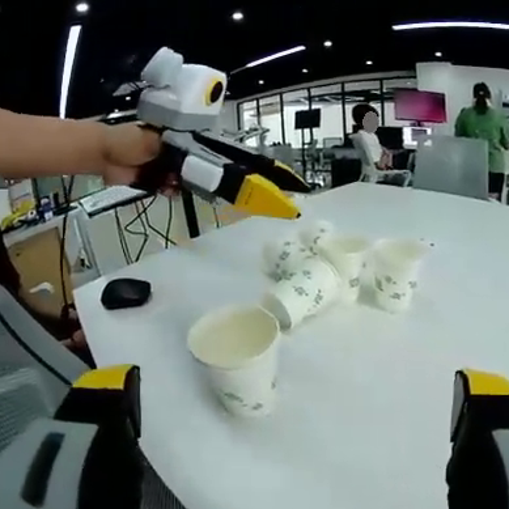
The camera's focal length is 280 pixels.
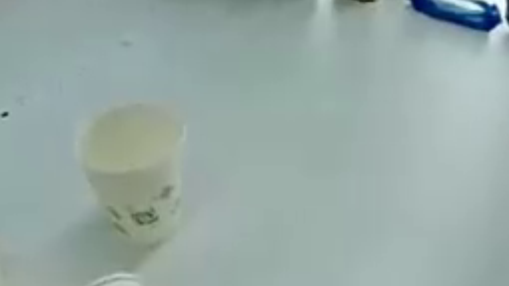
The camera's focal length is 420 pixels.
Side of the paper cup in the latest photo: left.
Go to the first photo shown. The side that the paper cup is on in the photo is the right.
